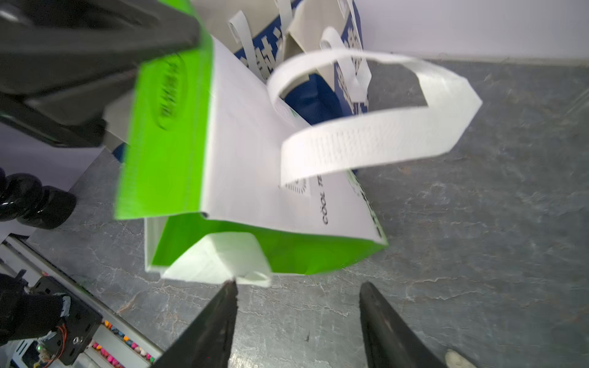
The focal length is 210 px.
Which sits further from the lens, the bag at (x=255, y=159) or pixel (x=416, y=190)?
Pixel (x=416, y=190)
Distance from pixel (x=475, y=98) to the bag at (x=255, y=159), in centimetres?
About 13 cm
Is pixel (x=475, y=98) at a shallower depth than pixel (x=57, y=101)? Write 1 for yes and 0 for no.
0
Check whether the distance from the camera to pixel (x=165, y=67) exceeds 4.3 cm. Write 1 for yes and 0 for no.
1
Report the depth value at pixel (x=147, y=188). I need it in centimetres.
About 8 cm
Give me the depth of pixel (x=528, y=225). I need it in centimetres.
About 31 cm
